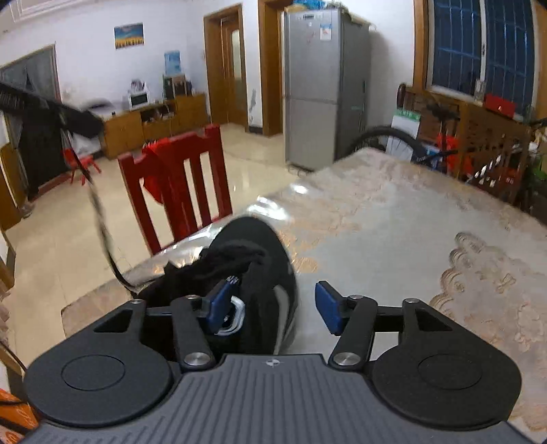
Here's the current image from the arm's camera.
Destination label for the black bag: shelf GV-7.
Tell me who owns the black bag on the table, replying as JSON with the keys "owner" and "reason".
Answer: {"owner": null, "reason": "can't tell from the photo"}
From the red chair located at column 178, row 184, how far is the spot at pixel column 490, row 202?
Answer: 0.90m.
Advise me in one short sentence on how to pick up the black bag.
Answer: Grip a firm part of the fabric and lift it slowly so nothing spills out.
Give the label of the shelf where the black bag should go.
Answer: Shelf GV-7
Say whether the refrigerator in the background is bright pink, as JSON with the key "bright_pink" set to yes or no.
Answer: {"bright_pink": "no"}
